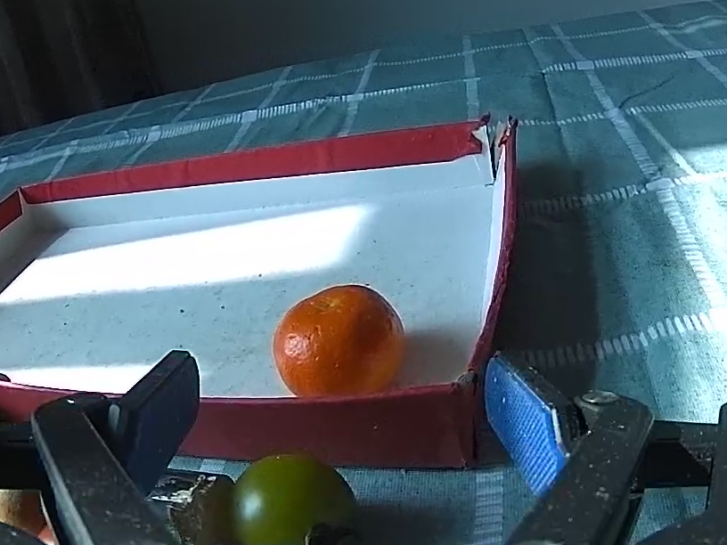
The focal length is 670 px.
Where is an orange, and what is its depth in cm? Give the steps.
Location: (342, 340)
Endpoints: (272, 342), (404, 338)
Size in the image = sqrt((404 - 272)**2 + (342 - 338)**2) = 132 px
Real size ~ 4.4 cm
Distance from the camera = focal length * real size / size in the image = 670 * 4.4 / 132 = 22.3 cm
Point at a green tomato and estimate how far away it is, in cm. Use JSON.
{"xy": [283, 497], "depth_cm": 15.6}
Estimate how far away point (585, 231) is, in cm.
28.0
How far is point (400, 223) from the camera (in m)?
0.326
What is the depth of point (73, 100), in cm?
127.5
